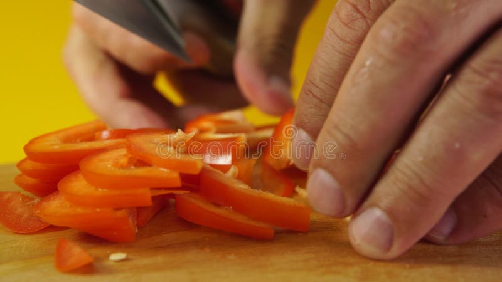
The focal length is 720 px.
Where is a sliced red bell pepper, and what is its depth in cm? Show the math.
Location: (253, 200)
Opposite edges: (200, 179), (308, 223)
Size in pixels = √((308 − 200)² + (223 − 179)²) = 117 px
Actual size ≈ 3.6 cm
Distance = focal length × actual size ÷ size in pixels = 720 × 3.6 ÷ 117 = 22.2 cm
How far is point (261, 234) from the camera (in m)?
0.217
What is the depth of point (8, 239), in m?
0.224
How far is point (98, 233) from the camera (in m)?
0.217
